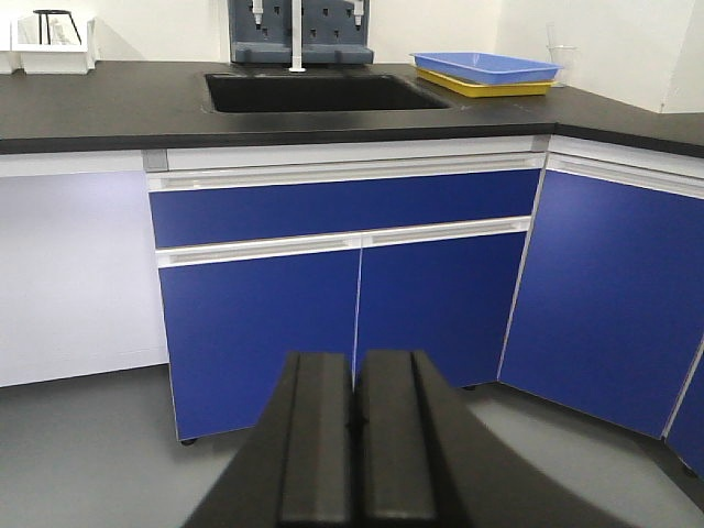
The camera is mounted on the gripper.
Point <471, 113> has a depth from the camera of 1.12 meters.
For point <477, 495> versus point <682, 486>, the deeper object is point <682, 486>.
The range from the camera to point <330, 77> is 1.45 meters.
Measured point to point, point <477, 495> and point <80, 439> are 1.43 meters apart.
